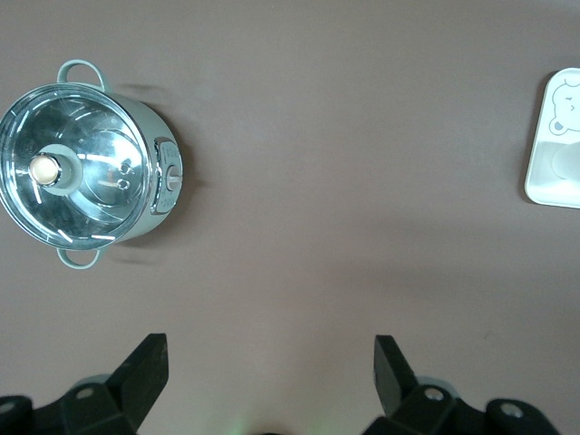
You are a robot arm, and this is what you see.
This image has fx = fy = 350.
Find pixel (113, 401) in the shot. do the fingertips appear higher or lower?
higher
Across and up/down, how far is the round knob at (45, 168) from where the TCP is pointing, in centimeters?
31.2 left, 10.6 up
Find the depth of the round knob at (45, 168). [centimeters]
45.4
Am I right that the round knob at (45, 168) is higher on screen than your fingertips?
yes
